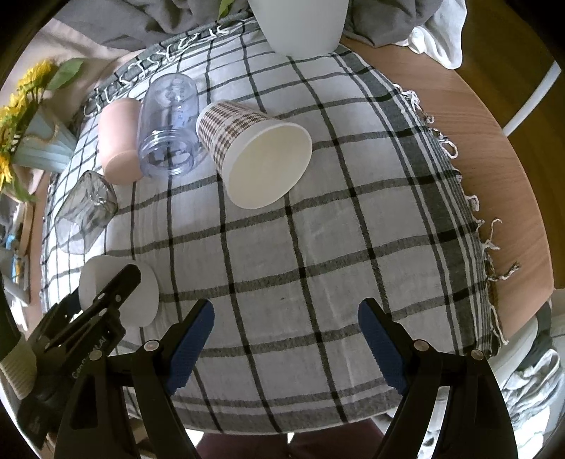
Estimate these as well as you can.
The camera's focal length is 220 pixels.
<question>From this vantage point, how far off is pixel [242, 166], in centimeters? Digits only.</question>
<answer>12.8</answer>
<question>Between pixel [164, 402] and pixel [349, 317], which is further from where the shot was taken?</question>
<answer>pixel [349, 317]</answer>
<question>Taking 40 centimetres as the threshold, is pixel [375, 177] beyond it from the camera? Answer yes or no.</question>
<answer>No.</answer>
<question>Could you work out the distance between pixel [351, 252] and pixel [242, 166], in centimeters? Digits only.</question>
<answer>10.2</answer>
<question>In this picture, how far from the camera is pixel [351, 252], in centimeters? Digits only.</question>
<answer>16.4</answer>
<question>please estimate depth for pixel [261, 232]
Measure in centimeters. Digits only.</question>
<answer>17.7</answer>
